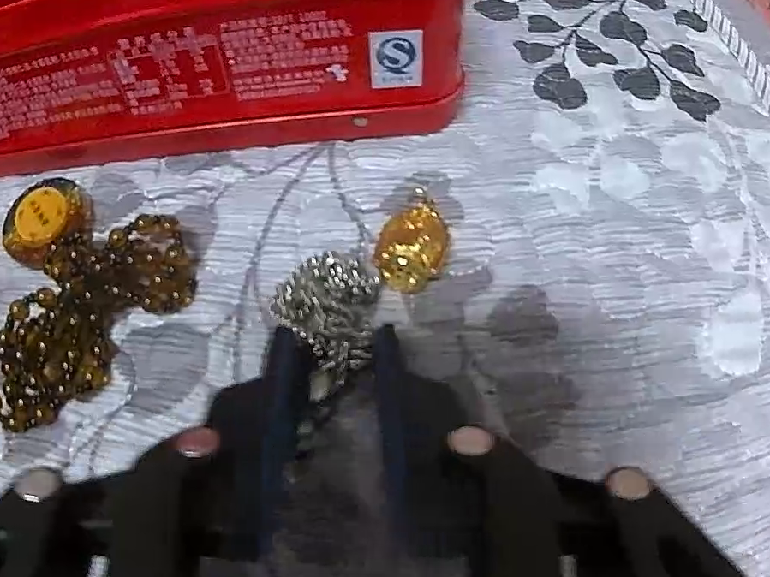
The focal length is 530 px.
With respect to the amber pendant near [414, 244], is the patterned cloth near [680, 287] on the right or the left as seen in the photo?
right
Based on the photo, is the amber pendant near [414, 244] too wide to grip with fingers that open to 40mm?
no
